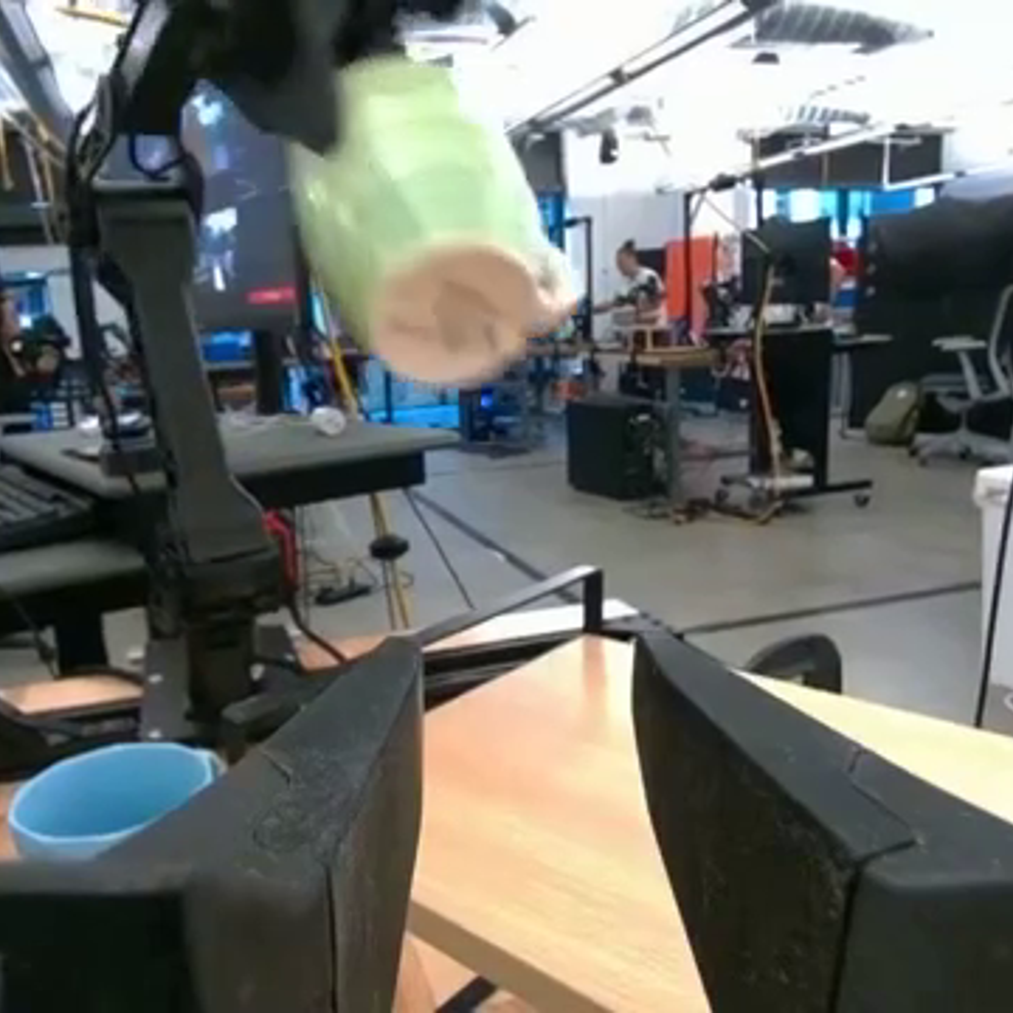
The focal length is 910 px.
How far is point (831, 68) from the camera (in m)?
5.179
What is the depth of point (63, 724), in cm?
64.8
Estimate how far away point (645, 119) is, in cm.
531.3
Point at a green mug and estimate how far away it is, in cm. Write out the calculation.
Position in the image: (437, 263)
Opposite edges: (319, 271), (521, 171)
Size in pixels = √((521 − 319)² + (271 − 171)²) = 225 px
Actual size ≈ 8.1 cm
Distance = focal length × actual size / size in pixels = 910 × 8.1 / 225 = 32.8 cm
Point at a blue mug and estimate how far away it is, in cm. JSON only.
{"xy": [99, 797], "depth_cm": 45.0}
